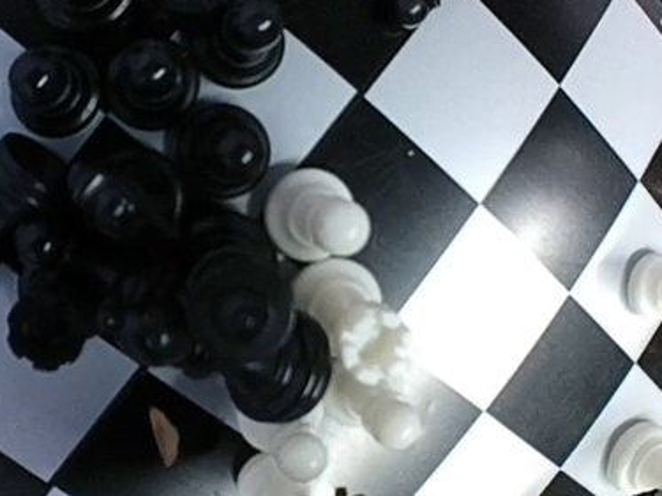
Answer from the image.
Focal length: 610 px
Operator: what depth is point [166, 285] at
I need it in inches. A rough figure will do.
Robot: 3
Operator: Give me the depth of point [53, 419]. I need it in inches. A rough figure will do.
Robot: 4
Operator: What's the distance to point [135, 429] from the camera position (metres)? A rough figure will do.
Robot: 0.11
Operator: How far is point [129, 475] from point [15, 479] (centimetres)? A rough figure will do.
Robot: 2
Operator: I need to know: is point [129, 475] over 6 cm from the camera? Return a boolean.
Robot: true
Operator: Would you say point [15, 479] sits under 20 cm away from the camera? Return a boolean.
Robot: true
